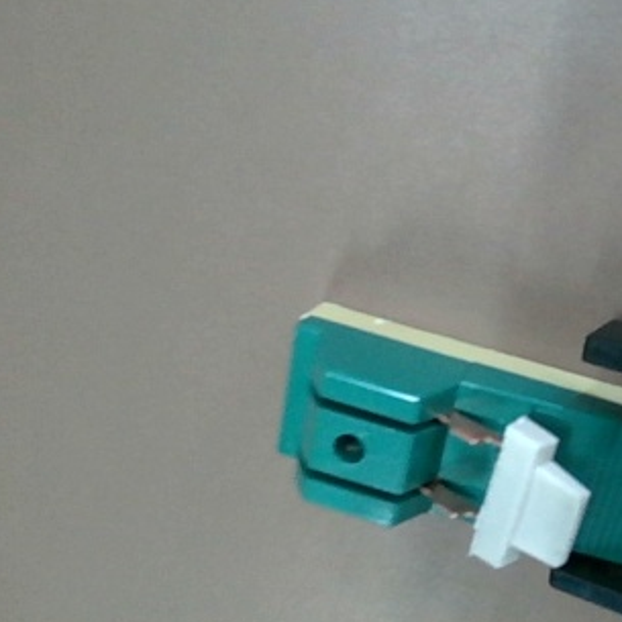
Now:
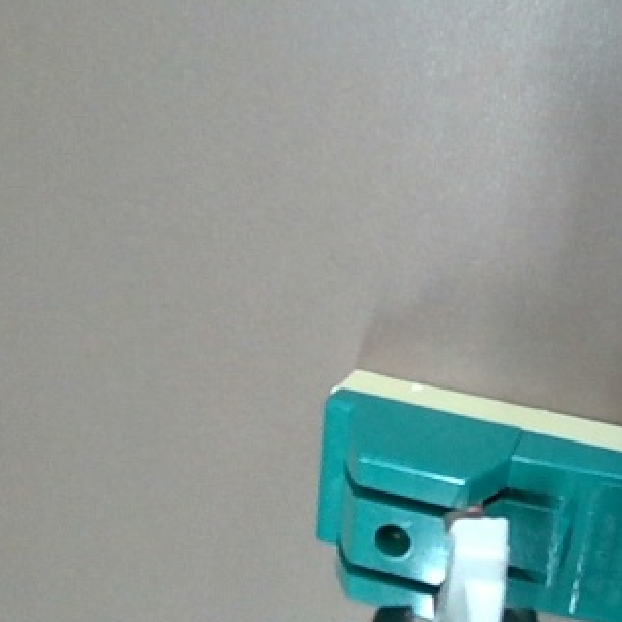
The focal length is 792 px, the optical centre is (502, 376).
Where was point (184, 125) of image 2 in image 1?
[176, 69]
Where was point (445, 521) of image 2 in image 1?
[397, 433]
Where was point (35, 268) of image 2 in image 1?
[28, 194]
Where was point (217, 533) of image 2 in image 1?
[185, 453]
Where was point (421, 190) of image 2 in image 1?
[391, 142]
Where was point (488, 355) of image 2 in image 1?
[444, 297]
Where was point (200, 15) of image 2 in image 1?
out of view
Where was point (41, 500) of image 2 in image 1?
[21, 416]
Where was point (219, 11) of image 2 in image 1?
out of view
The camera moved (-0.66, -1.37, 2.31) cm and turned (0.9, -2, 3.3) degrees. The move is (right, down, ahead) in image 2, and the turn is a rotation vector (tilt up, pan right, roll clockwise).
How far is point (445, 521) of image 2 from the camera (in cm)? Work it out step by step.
Same point in image 1: (397, 433)
Lens distortion: small
Without the rotation = (397, 433) rotated by (-0.9, 2, -3.3) degrees = (429, 450)
Disparity in y = 450 - 521 = -71 px
Pixels from centre = 450 - 376 = 74 px
Depth = (focal length × move down - pixels from centre × move ahead) / disparity = (792 × (-1.37) - 74 × 2.31) / (-71) = (-1085.04 - 170.94) / (-71) = -1255.98 / (-71) = 17.7 cm
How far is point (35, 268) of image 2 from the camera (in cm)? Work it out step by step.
Same point in image 1: (28, 194)
Lens distortion: too large to triangulate
Depth by eye ≈ 23.9 cm
